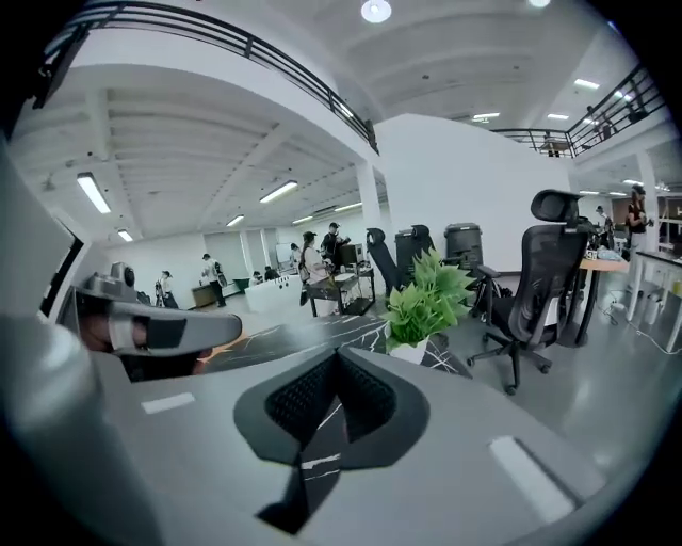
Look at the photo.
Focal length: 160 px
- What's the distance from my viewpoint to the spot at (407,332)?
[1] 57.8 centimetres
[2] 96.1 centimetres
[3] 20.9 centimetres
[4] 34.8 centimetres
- 4
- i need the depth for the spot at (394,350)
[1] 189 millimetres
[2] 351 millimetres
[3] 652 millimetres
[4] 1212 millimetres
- 2
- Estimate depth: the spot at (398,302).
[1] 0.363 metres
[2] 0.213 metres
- 1
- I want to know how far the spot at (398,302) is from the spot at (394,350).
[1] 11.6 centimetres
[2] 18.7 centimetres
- 1
